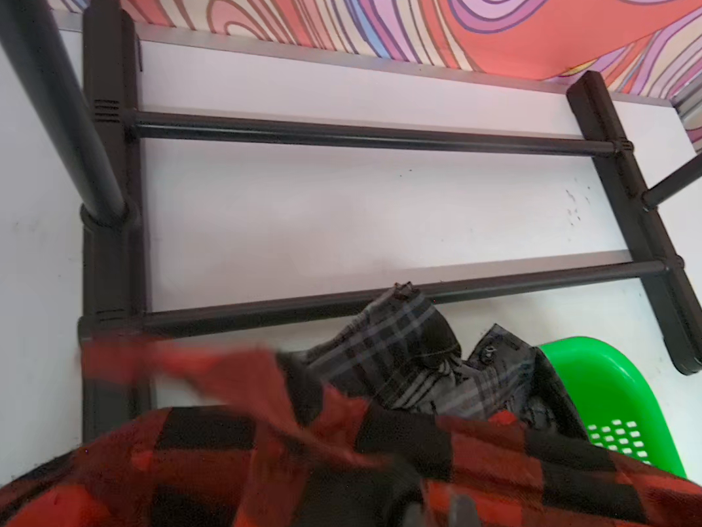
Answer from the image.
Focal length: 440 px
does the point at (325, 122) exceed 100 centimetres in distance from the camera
No.
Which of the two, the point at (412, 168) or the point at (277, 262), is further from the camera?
The point at (412, 168).
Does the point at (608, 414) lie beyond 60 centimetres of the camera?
No.
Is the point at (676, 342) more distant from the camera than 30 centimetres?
Yes.
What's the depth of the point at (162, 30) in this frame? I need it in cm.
About 47.5 centimetres.
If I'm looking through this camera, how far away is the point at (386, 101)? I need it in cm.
About 49.9 centimetres.
